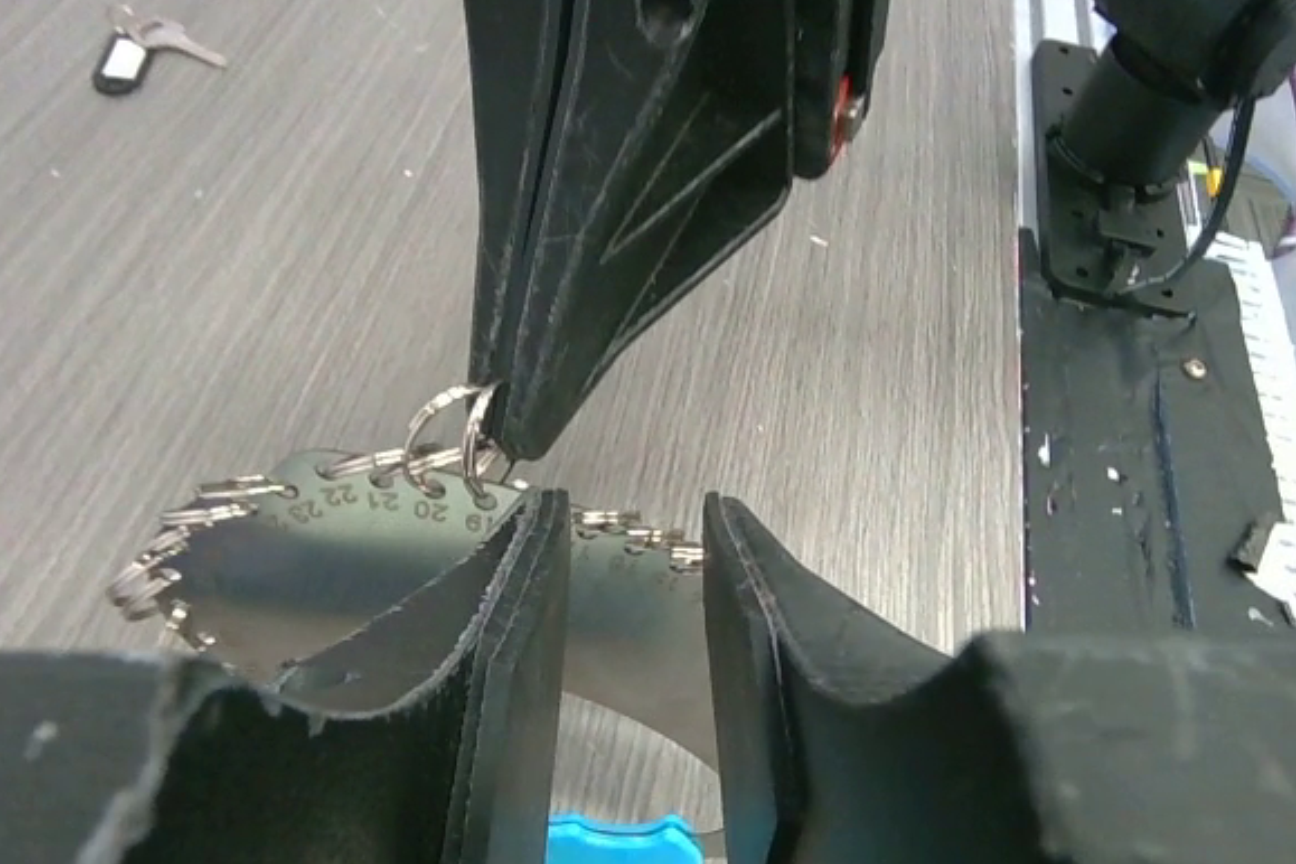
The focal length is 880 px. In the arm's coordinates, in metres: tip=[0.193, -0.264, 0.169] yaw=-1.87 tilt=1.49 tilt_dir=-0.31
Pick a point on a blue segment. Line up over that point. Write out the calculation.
Blue segment: pixel (614, 847)
Spot straight below the gripper: (625, 578)
Offset right in the picture ≈ 0.002 m
Offset up in the picture ≈ -0.035 m
Picture right, in the arm's axes = (cos(yaw), sin(yaw)) = (cos(-1.87), sin(-1.87)) = (-0.295, -0.956)
Picture up, in the arm's axes = (-sin(yaw), cos(yaw)) = (0.956, -0.295)
Move = offset right * picture right + offset up * picture up = 0.002 * (-0.295, -0.956) + (-0.035) * (0.956, -0.295) = (-0.034, 0.008) m
Target = tip + move = (0.193, -0.264) + (-0.034, 0.008) = (0.159, -0.256) m
Length of the move = sqrt((-0.034)^2 + 0.008^2) = 0.035 m
Lined up before the move (within 0.02 m)? 0.035 >= 0.02, so no
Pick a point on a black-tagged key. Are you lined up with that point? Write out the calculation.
Black-tagged key: pixel (121, 68)
Spot straight below the gripper: (625, 578)
Offset right in the picture ≈ -0.239 m
Offset up in the picture ≈ 0.305 m
Picture right, in the arm's axes = (cos(yaw), sin(yaw)) = (cos(-1.87), sin(-1.87)) = (-0.295, -0.956)
Picture up, in the arm's axes = (-sin(yaw), cos(yaw)) = (0.956, -0.295)
Move = offset right * picture right + offset up * picture up = -0.239 * (-0.295, -0.956) + 0.305 * (0.956, -0.295) = (0.362, 0.139) m
Target = tip + move = (0.193, -0.264) + (0.362, 0.139) = (0.555, -0.125) m
Length of the move = sqrt(0.362^2 + 0.139^2) = 0.388 m
Lined up (within 0.02 m)? 0.388 >= 0.02, so no
